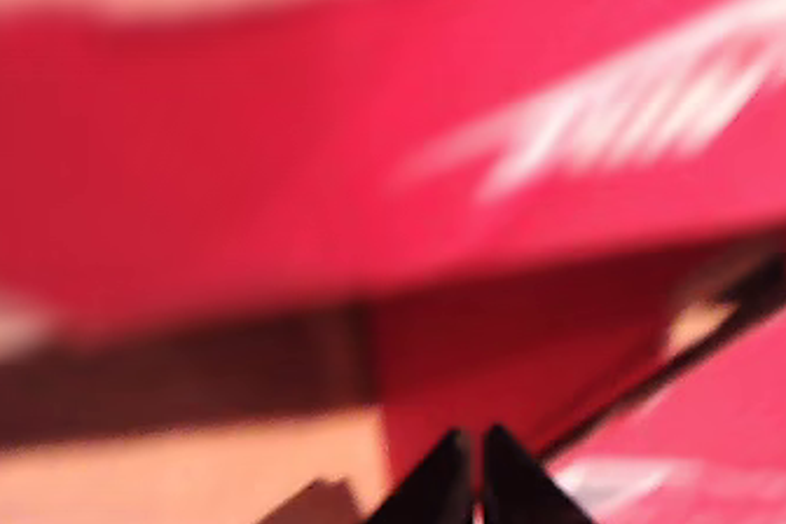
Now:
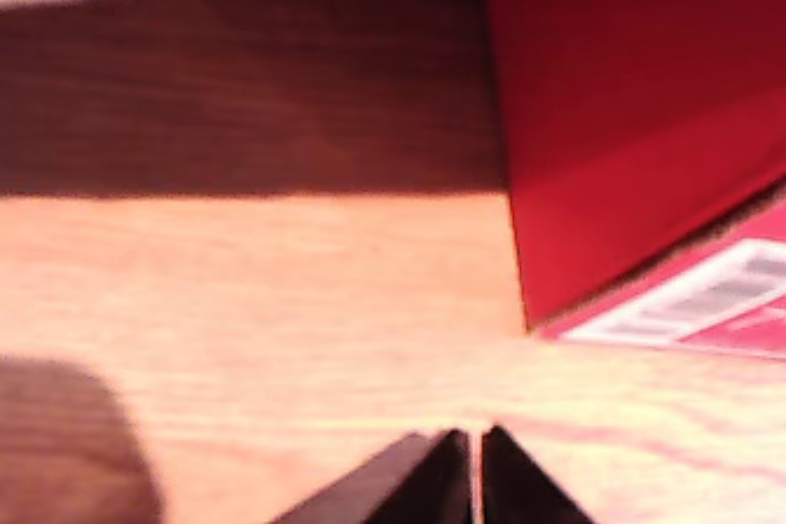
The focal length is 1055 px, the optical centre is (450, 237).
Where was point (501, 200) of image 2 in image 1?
[373, 412]
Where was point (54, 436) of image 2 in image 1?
out of view
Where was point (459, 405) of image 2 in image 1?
out of view
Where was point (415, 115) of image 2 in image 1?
[288, 343]
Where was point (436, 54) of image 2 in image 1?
hidden
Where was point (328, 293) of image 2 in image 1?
out of view
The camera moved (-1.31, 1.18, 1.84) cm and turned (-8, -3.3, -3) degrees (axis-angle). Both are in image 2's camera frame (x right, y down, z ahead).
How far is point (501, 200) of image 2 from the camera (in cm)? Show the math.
Same point in image 1: (373, 412)
Lens distortion: small
Without the rotation = (373, 412) rotated by (8, 3.3, 3) degrees = (429, 260)
Disparity in x = 429 - 501 = -72 px
Pixels from centre = 429 - 450 = -21 px
Depth = (focal length * move right - pixels from centre * move ahead) / disparity = (1055 * (-1.31) - (-21) * 1.84) / (-72) = (-1382.05 - (-38.64)) / (-72) = -1343.41 / (-72) = 18.7 cm
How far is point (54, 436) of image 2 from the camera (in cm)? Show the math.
Same point in image 1: out of view, so can't triangulate
Depth by eye: about 13.0 cm
